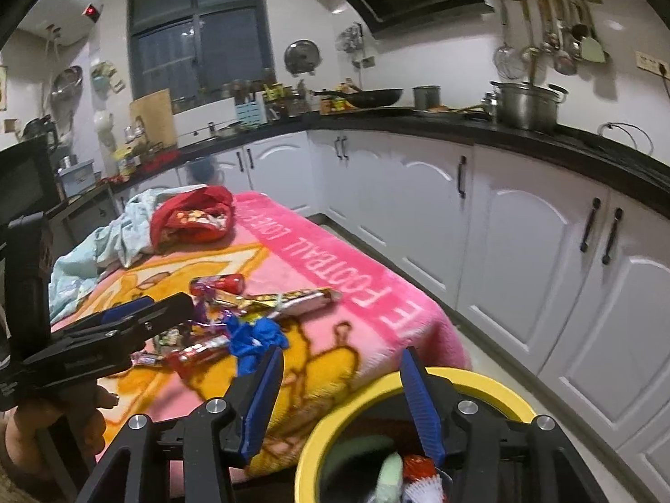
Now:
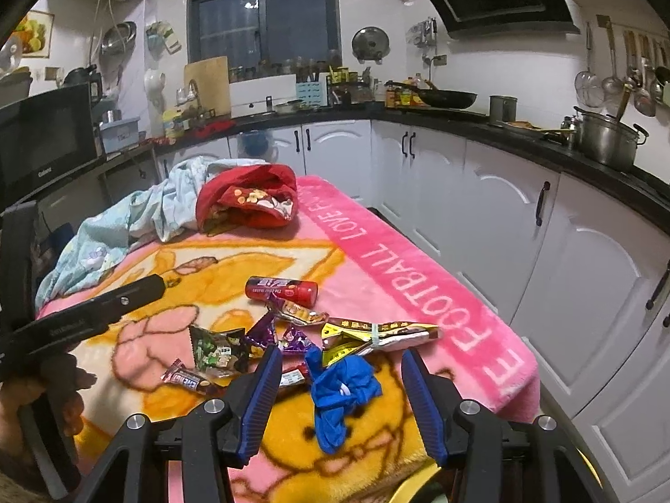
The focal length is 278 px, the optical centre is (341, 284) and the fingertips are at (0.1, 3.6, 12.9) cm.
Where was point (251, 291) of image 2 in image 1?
[194, 289]
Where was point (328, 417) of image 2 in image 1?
[243, 364]
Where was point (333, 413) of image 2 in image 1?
[246, 360]
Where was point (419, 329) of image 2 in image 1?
[314, 291]
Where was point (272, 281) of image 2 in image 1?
[208, 278]
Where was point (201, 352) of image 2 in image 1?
[158, 338]
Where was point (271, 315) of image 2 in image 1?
[205, 301]
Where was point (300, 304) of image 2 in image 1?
[230, 292]
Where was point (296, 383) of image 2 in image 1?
[223, 346]
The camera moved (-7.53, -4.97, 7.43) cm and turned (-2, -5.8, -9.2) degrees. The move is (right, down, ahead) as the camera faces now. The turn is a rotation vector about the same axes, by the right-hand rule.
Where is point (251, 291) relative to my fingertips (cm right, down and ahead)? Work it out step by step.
Match in image 1: (194, 289)
Lens distortion: too large to triangulate
Estimated depth ≈ 34.2 cm
Right of the camera ≈ -11.5 cm
Down from the camera ≈ 1.0 cm
From the fingertips = (right, down, depth) − fingertips = (-11.5, 1.0, 34.2) − (0.1, 3.6, 12.9) = (-11.6, -2.6, 21.3) cm
Between the fingers? no
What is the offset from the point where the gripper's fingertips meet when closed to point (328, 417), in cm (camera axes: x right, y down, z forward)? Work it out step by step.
Match in image 1: (243, 364)
Lens distortion: too large to triangulate
Estimated depth ≈ 20.8 cm
Right of the camera ≈ -1.0 cm
Down from the camera ≈ 10.9 cm
From the fingertips = (right, down, depth) − fingertips = (-1.0, 10.9, 20.8) − (0.1, 3.6, 12.9) = (-1.1, 7.3, 7.9) cm
Between the fingers? no
